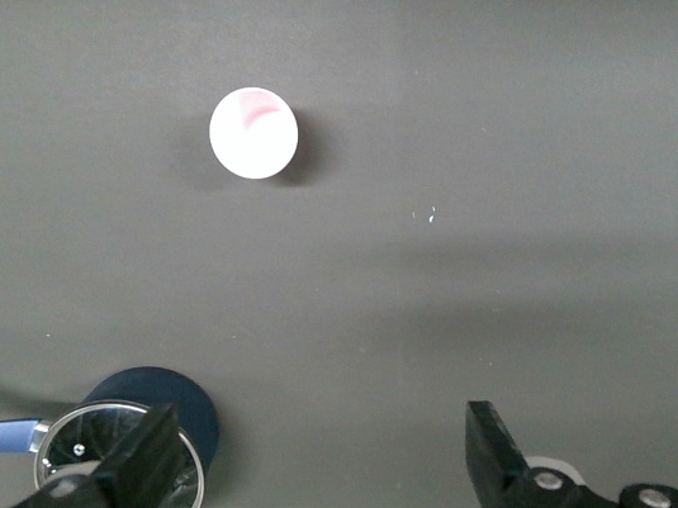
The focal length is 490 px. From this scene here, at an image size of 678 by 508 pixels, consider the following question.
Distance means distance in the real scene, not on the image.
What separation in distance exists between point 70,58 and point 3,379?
372 mm

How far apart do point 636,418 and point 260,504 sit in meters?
0.467

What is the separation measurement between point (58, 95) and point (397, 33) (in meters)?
0.345

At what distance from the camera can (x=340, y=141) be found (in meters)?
0.502

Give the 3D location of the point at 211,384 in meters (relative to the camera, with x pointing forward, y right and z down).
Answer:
(0.574, -0.147, 0.151)

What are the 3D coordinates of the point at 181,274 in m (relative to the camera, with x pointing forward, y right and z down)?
(0.542, -0.171, 0.022)

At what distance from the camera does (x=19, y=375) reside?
57.8cm

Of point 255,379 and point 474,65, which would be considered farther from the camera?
point 255,379

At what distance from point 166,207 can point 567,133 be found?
424 mm

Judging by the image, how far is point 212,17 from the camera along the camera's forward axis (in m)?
0.477

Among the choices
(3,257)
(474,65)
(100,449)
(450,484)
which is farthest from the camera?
(450,484)

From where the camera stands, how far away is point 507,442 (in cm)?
12.2

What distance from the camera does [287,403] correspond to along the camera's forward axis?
57.7 cm

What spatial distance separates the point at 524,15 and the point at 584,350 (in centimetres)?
36.6

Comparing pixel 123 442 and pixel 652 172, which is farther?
pixel 652 172

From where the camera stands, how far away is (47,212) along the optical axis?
1.738 ft

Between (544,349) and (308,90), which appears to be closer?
(308,90)

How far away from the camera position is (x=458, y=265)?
1.739 feet

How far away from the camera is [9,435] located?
20.28 inches

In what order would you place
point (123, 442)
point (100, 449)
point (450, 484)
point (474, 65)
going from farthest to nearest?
point (450, 484) → point (100, 449) → point (474, 65) → point (123, 442)

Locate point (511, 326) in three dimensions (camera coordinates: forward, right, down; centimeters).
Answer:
(54.5, 19.4, 8.1)

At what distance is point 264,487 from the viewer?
23.86 inches

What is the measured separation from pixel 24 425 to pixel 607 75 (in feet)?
2.276
